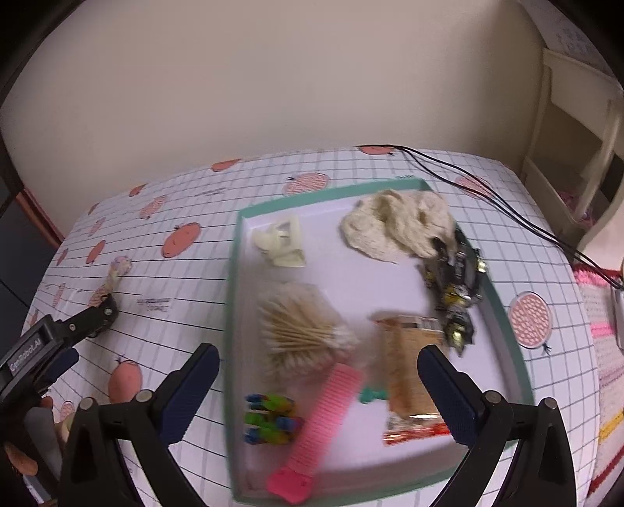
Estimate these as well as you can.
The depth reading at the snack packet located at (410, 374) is thirteen centimetres.
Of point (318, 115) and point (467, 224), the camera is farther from point (318, 115).
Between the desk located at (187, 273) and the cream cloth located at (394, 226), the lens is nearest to the cream cloth.
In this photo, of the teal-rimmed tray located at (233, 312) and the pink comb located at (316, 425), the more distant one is the teal-rimmed tray.
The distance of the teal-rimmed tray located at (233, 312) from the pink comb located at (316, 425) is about twelve centimetres.
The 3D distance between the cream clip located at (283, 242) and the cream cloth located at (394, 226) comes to eleven centimetres.
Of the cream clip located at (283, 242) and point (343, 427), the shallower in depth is point (343, 427).
